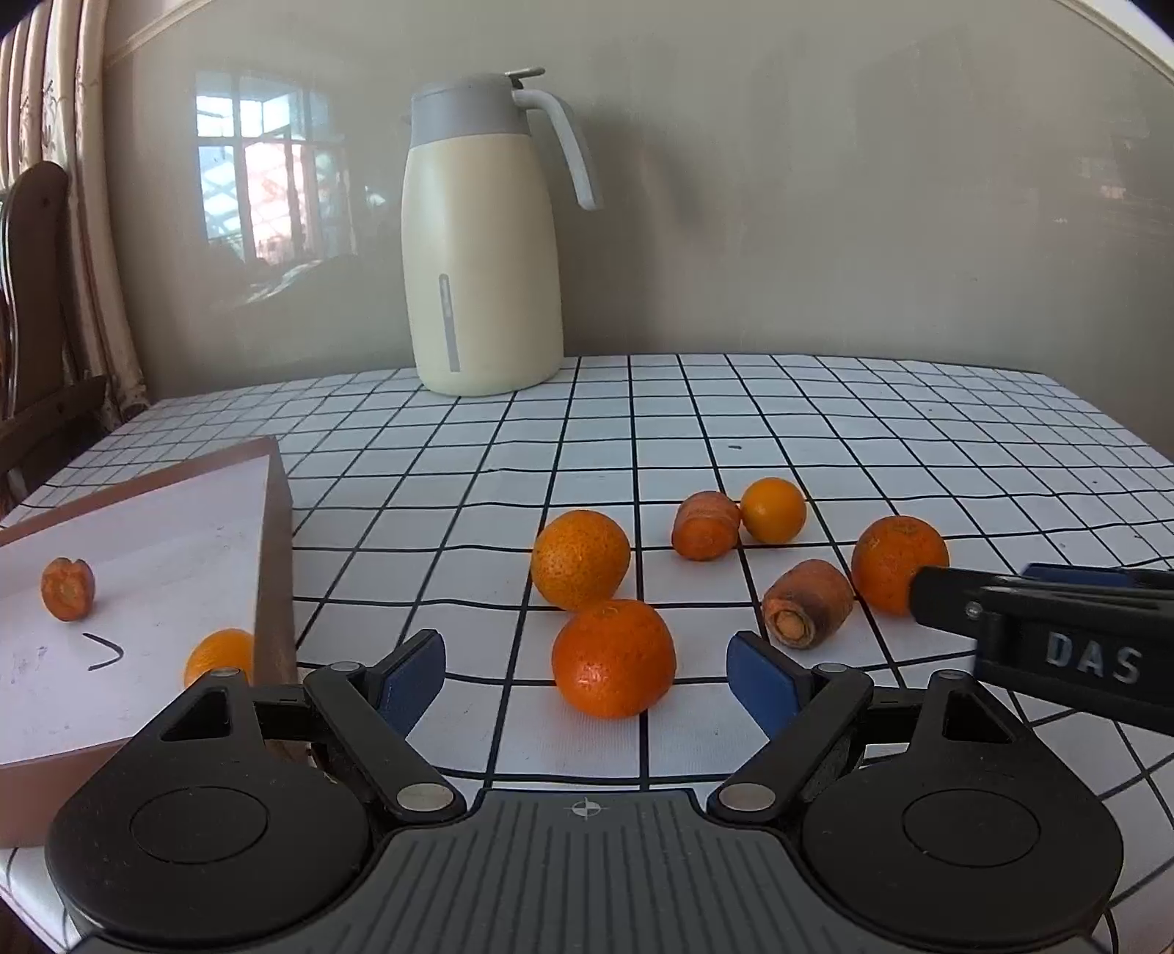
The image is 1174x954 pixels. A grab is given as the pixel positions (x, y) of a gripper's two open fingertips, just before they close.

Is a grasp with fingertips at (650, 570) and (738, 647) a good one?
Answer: No

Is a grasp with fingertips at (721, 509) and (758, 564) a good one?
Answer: Yes

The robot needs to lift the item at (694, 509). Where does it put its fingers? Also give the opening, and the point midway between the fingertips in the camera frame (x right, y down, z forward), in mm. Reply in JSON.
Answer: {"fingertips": [[658, 555], [809, 519]], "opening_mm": 80, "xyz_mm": [70, 13, 246]}

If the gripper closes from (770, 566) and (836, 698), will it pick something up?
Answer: Yes

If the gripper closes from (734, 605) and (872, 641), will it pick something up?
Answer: Yes

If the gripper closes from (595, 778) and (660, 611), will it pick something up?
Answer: Yes

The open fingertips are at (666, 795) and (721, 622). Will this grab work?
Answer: No

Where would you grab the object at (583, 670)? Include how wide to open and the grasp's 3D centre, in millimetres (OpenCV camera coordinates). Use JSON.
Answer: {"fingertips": [[507, 715], [707, 643]], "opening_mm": 75, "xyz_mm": [9, 57, 178]}

